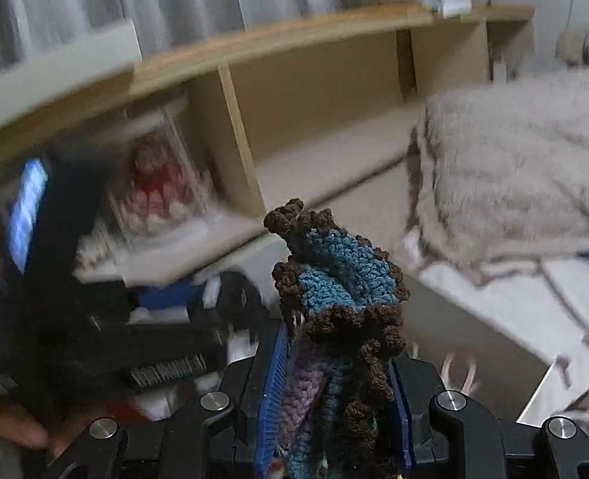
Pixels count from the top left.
Q: What distance is the surface at x=216, y=365 from the camera at? In centimetres, please.
A: 16
Q: What distance is the surface at x=422, y=30 from the camera at? In centimetres, please.
A: 89
Q: What distance is the surface at x=572, y=228 from the camera at? In centimetres, please.
A: 41
Q: What distance is the surface at x=507, y=46 from the camera at? In centimetres, please.
A: 97
Q: What distance is the surface at x=560, y=22 from the camera at? In centimetres, please.
A: 79
